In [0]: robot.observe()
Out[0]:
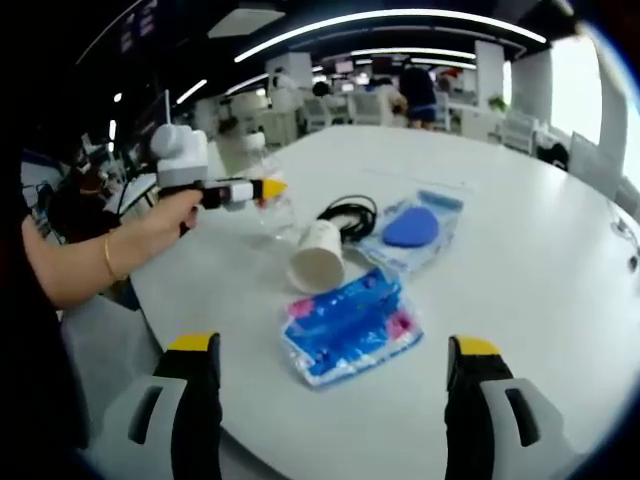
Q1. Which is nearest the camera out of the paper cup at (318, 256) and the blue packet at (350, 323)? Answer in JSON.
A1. {"value": "blue packet"}

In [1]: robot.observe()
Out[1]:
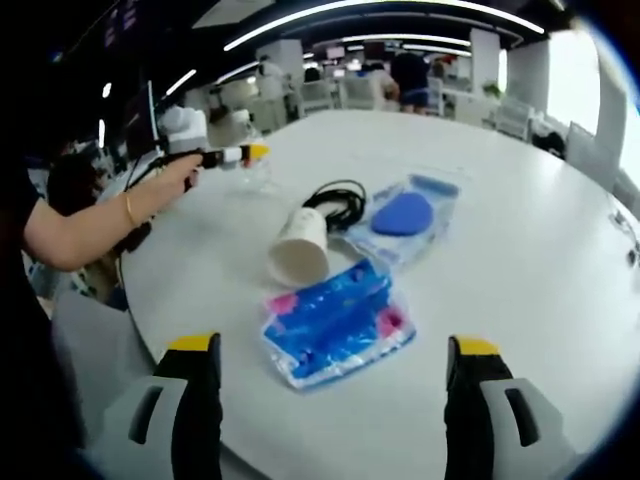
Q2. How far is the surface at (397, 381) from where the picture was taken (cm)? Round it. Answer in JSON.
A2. {"value_cm": 16}

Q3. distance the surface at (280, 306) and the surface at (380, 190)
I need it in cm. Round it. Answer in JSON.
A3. {"value_cm": 26}

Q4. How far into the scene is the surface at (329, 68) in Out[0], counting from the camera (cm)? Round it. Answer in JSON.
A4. {"value_cm": 263}

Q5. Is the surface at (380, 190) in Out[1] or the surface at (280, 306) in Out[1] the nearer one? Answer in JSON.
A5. {"value": "surface at (280, 306) in Out[1]"}

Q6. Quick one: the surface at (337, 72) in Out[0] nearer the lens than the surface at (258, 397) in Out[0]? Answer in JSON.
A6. {"value": false}

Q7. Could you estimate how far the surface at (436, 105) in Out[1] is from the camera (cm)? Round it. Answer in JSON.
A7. {"value_cm": 210}

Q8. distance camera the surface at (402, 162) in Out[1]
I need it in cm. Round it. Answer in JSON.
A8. {"value_cm": 44}

